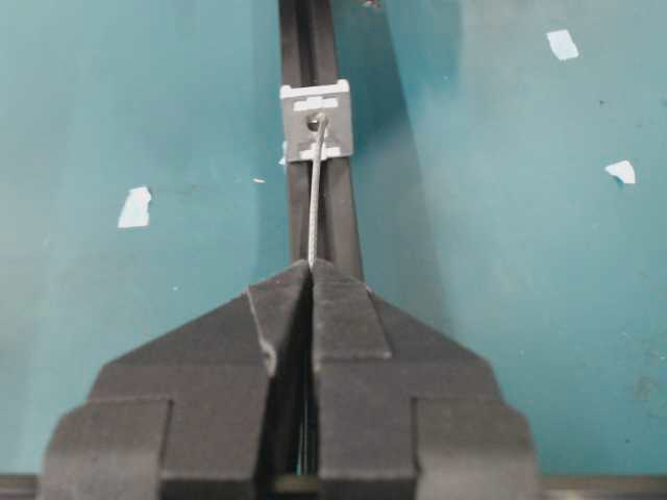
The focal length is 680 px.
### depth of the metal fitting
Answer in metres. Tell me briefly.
0.194 metres or so.

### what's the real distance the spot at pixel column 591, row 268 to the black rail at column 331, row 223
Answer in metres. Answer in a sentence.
It's about 0.092 metres.

